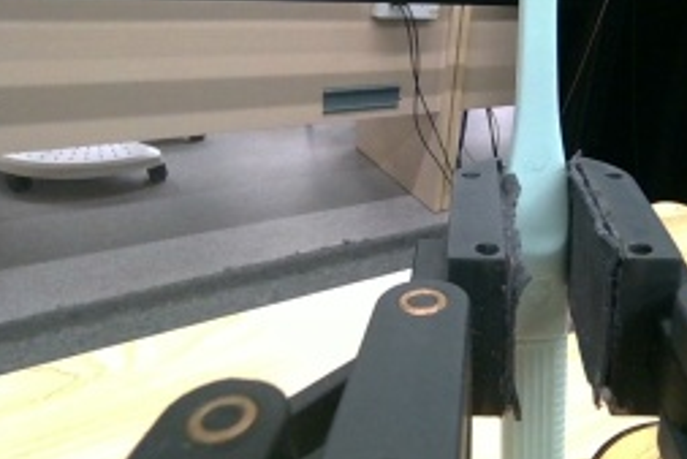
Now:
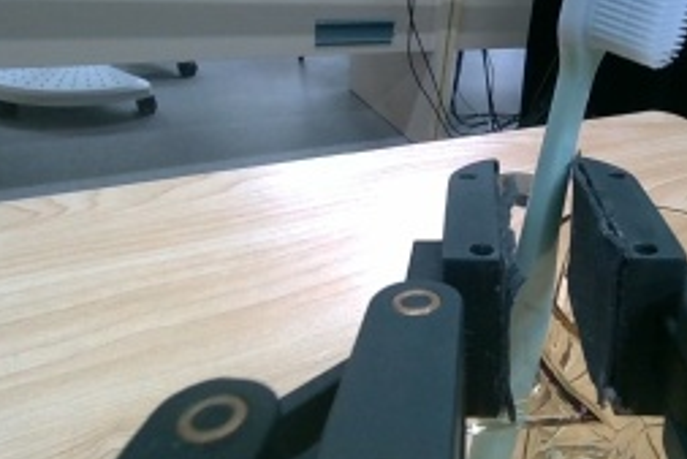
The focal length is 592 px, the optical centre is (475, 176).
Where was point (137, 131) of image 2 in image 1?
[147, 200]
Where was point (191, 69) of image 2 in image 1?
[200, 137]
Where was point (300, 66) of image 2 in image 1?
[307, 129]
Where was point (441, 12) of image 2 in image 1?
[445, 74]
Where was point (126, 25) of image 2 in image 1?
[139, 104]
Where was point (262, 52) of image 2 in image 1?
[271, 123]
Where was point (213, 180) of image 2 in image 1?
[242, 322]
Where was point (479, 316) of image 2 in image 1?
on the gripper
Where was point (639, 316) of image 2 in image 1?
on the gripper
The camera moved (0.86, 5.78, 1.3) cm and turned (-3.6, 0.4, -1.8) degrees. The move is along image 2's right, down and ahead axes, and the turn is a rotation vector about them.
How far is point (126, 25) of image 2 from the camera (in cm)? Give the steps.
In image 1: (139, 104)
Lens distortion: small
Without the rotation = (139, 104) rotated by (3.6, -0.4, 1.8) degrees = (133, 55)
Disparity in y = 55 - 25 = 30 px
Pixels from centre = 55 - 176 = -121 px
Depth = (focal length · move down - pixels from centre · move ahead) / disparity = (592 · 5.78 - (-121) · 1.3) / 30 = (3421.76 - (-157.3)) / 30 = 3579.06 / 30 = 119.3 cm
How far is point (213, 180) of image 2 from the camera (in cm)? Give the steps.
In image 1: (242, 322)
Lens distortion: small
Without the rotation = (242, 322) rotated by (3.6, -0.4, 1.8) degrees = (236, 276)
Disparity in y = 276 - 180 = 96 px
Pixels from centre = 276 - 176 = 100 px
Depth = (focal length · move down - pixels from centre · move ahead) / disparity = (592 · 5.78 - 100 · 1.3) / 96 = (3421.76 - 130) / 96 = 3291.76 / 96 = 34.3 cm
